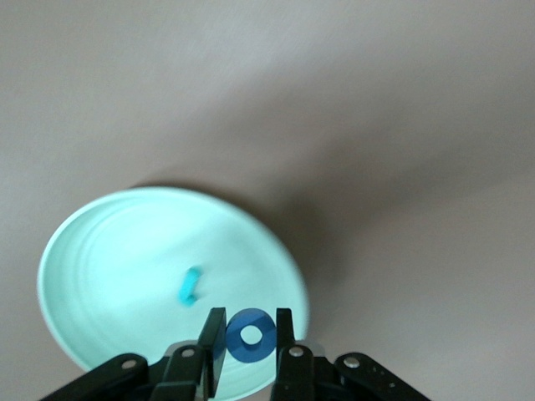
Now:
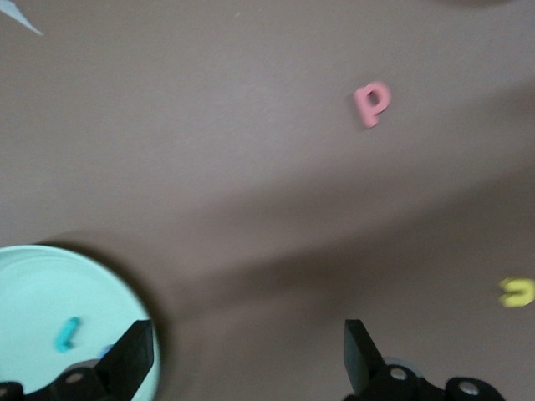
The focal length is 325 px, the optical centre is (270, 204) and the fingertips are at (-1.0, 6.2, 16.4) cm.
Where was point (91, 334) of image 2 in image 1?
[215, 280]
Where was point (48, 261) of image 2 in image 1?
[150, 206]
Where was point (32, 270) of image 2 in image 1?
[135, 220]
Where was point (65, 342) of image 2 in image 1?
[190, 296]
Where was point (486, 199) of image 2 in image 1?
out of view
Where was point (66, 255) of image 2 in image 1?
[168, 196]
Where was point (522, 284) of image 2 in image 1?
out of view
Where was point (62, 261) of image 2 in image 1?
[167, 203]
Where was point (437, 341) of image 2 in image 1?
out of view
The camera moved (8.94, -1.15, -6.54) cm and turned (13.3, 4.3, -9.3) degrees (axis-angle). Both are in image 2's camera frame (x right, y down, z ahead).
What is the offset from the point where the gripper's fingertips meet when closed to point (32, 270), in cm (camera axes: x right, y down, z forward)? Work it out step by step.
In image 1: (135, 220)
Lens distortion: small
Corrected for the turn = (135, 220) rotated by (-13.3, -4.3, 9.3) degrees = (93, 273)
Disparity in x = 93 - 32 = 61 px
Pixels from centre = 93 - 270 = -177 px
Depth = (focal length * move right - pixels from centre * move ahead) / disparity = (325 * 8.94 - (-177) * (-6.54)) / 61 = (2905.5 - 1157.58) / 61 = 1747.92 / 61 = 28.7 cm
Right of the camera: about -21.3 cm
Down from the camera: about 5.9 cm
Offset = (right, down, depth) - fingertips = (-21.3, 5.9, 28.7) - (-1.0, 6.2, 16.4) = (-20.3, -0.3, 12.3) cm
Would the fingertips close on that exact spot? no
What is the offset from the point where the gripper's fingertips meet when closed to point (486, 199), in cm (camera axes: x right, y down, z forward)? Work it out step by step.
In image 1: out of view, so can't triangulate
Estimated depth: about 27.7 cm
Right of the camera: about 18.7 cm
Down from the camera: about -0.4 cm
Offset = (right, down, depth) - fingertips = (18.7, -0.4, 27.7) - (-1.0, 6.2, 16.4) = (19.7, -6.6, 11.3) cm
Would the fingertips close on that exact spot? no
